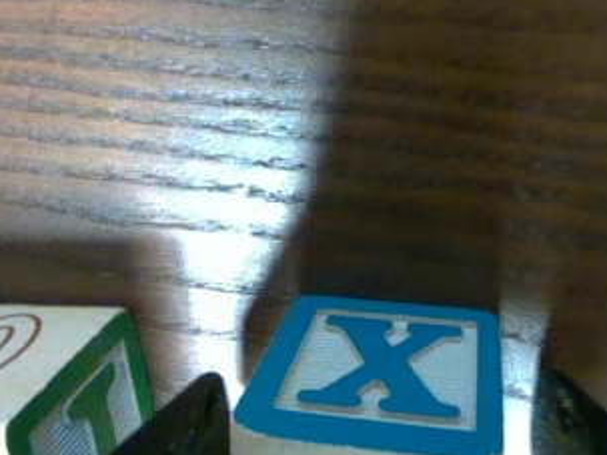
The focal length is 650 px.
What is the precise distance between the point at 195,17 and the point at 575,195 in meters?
0.056

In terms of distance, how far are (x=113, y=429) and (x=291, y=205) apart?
0.144ft

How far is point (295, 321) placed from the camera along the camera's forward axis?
0.092m

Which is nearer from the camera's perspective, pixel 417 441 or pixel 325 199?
pixel 417 441

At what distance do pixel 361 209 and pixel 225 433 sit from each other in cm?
3.5

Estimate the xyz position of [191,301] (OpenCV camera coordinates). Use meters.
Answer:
(-0.017, 0.011, 0.104)

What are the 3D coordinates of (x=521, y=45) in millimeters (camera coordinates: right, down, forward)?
(27, -23, 77)

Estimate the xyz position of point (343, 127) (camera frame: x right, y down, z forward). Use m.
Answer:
(0.006, -0.014, 0.087)

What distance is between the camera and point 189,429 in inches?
3.05

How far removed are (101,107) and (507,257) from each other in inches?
2.42

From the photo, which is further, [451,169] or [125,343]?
[125,343]

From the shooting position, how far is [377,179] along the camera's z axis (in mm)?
88

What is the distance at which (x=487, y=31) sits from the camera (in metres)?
0.077

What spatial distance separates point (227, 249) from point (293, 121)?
0.023 meters

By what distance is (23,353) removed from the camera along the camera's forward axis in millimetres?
97

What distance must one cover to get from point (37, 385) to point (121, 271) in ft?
0.072

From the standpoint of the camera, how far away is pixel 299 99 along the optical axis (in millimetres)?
88

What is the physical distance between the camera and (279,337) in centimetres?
8.8

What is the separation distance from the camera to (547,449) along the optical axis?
3.41 inches

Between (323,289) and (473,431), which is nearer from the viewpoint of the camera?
(473,431)

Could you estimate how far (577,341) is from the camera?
3.53 inches
